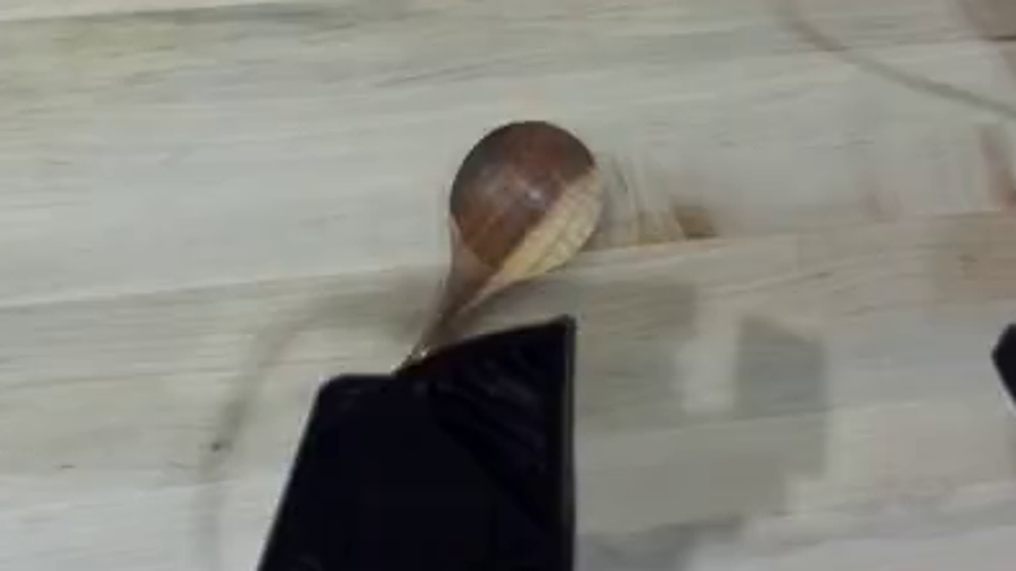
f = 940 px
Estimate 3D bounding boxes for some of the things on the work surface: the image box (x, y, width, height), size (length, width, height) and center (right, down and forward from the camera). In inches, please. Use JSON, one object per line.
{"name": "brown wooden spoon", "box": [406, 121, 196, 242], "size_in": [4.7, 2.7, 1.0], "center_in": [-0.4, -1.1, 17.8]}

